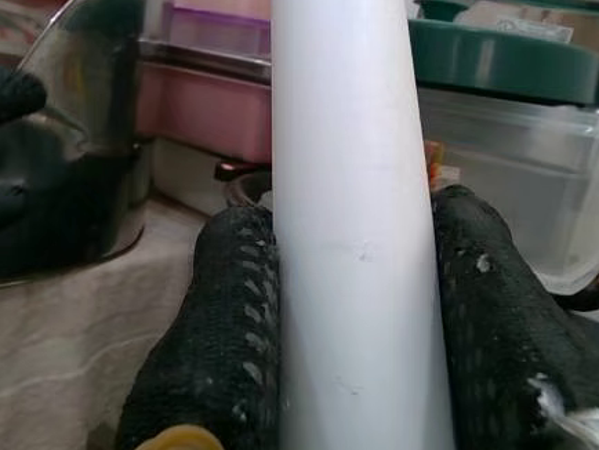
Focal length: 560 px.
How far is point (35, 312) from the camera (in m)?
0.501
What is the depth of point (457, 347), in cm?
7.2
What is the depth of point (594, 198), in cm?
46.7
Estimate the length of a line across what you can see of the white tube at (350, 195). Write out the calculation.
True span ≈ 2.4 cm
Edges: (274, 197), (427, 194)
Apparent span = √((427 - 274)² + (197 - 194)²) = 153 px
